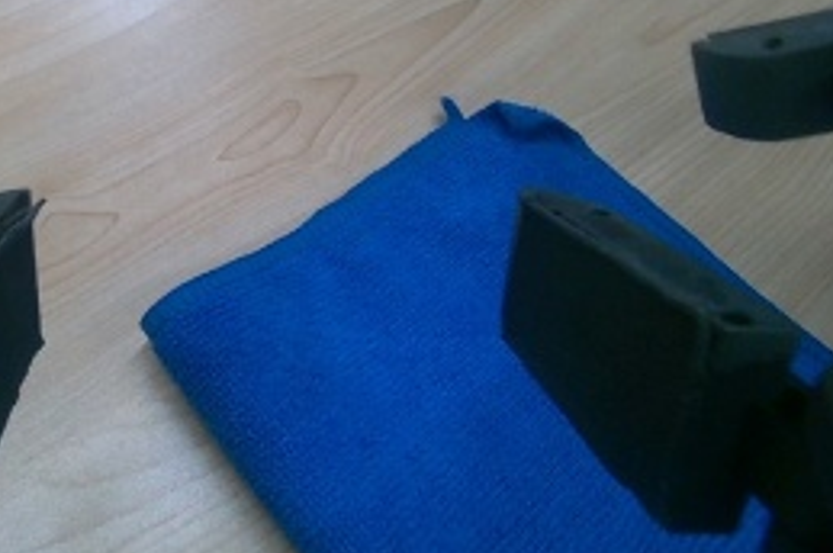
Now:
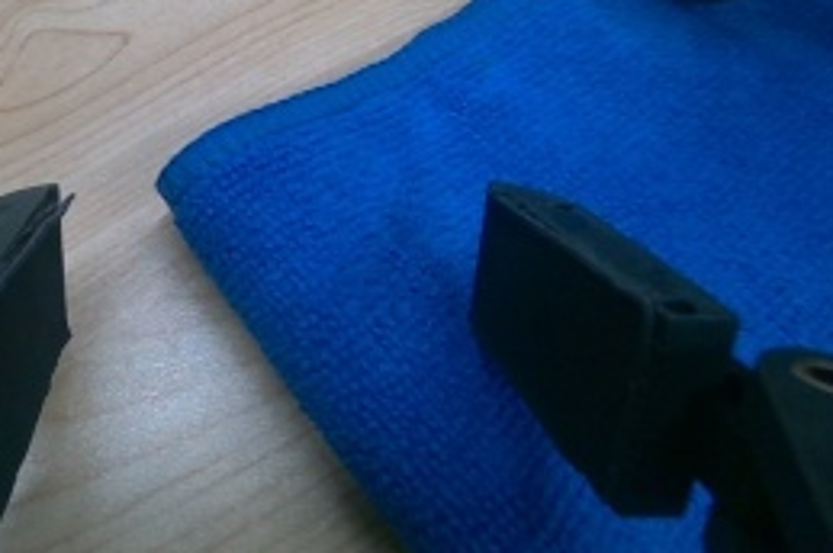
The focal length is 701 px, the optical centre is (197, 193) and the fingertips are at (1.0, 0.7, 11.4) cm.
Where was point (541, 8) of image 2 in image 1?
[398, 192]
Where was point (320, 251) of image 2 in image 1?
[245, 366]
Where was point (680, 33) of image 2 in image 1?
[490, 208]
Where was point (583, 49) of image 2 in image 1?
[425, 222]
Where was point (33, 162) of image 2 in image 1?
[53, 308]
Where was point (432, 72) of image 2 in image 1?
[324, 240]
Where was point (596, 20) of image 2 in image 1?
[434, 201]
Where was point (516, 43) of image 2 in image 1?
[381, 218]
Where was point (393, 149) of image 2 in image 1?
[297, 295]
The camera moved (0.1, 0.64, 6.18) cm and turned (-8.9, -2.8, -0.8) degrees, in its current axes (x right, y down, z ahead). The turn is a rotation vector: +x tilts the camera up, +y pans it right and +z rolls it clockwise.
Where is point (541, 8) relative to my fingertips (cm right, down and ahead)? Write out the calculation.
In image 1: (398, 192)
Lens distortion: small
Corrected for the turn = (398, 192) rotated by (8.9, 2.8, 0.8) degrees = (439, 84)
Disparity in x = 439 − 541 = -102 px
Pixels from centre = 439 − 197 = 242 px
Depth = (focal length × move right − pixels from centre × move ahead) ÷ disparity = (701 × 0.1 − 242 × 6.18) ÷ (-102) = (70.1 − 1495.56) ÷ (-102) = -1425.46 ÷ (-102) = 14.0 cm
Right of the camera = (x − centre x) × depth ÷ focal length = (541 − 197) × 14.0 ÷ 701 = 6.9 cm
Down from the camera = (y − centre y) × depth ÷ focal length = (8 − 193) × 14.0 ÷ 701 = -3.7 cm
Offset = (right, down, depth) − fingertips = (6.9, -3.7, 14.0) − (1.0, 0.7, 11.4) = (5.9, -4.4, 2.6) cm
Between the fingers? no
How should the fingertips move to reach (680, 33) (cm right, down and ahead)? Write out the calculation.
In image 1: (490, 208)
Lens distortion: small
Corrected for the turn = (490, 208) rotated by (8.9, 2.8, 0.8) degrees = (534, 102)
Disparity in x = 534 − 680 = -146 px
Pixels from centre = 534 − 197 = 337 px
Depth = (focal length × move right − pixels from centre × move ahead) ÷ disparity = (701 × 0.1 − 337 × 6.18) ÷ (-146) = (70.1 − 2082.66) ÷ (-146) = -2012.56 ÷ (-146) = 13.8 cm
Right of the camera = (x − centre x) × depth ÷ focal length = (680 − 197) × 13.8 ÷ 701 = 9.5 cm
Down from the camera = (y − centre y) × depth ÷ focal length = (33 − 193) × 13.8 ÷ 701 = -3.1 cm
Offset = (right, down, depth) − fingertips = (9.5, -3.1, 13.8) − (1.0, 0.7, 11.4) = (8.5, -3.8, 2.4) cm
Between the fingers? no
